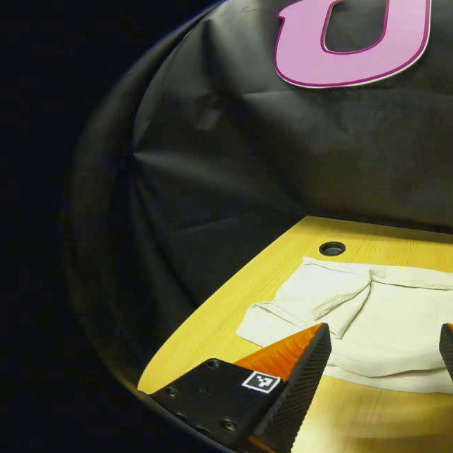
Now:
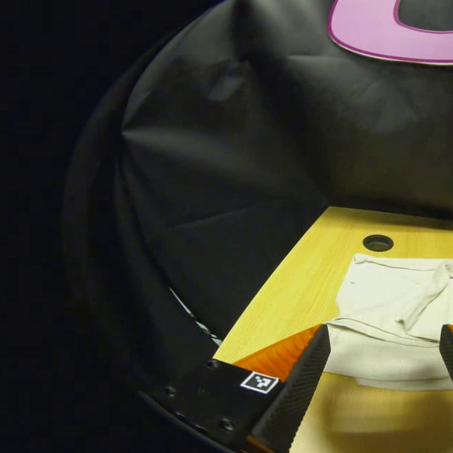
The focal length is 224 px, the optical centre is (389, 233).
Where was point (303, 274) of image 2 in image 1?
[262, 273]
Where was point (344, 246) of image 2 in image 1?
[302, 251]
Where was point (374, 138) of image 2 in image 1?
[326, 154]
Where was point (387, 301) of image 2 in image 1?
[317, 299]
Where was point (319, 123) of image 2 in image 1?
[281, 144]
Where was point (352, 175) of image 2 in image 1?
[313, 188]
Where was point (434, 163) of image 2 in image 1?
[382, 175]
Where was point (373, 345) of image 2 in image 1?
hidden
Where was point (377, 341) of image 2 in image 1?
hidden
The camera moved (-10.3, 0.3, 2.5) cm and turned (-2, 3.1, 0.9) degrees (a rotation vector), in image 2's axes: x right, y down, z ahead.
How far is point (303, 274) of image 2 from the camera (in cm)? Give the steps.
Match in image 1: (262, 273)
Lens distortion: too large to triangulate
Depth by eye ~ 27.7 cm
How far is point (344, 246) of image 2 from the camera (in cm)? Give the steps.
Match in image 1: (302, 251)
Lens distortion: too large to triangulate
Depth by eye ~ 33.6 cm
